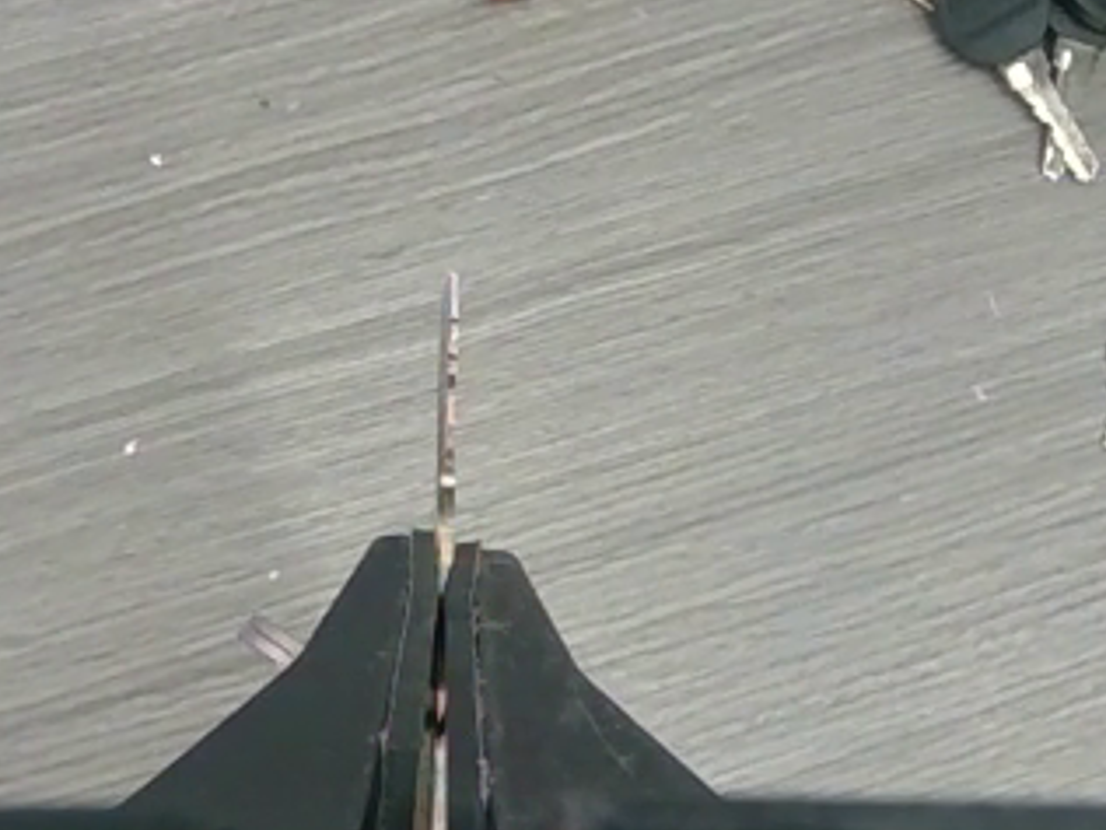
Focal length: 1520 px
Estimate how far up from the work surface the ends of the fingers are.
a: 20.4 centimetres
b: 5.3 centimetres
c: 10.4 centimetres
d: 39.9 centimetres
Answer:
a: 20.4 centimetres
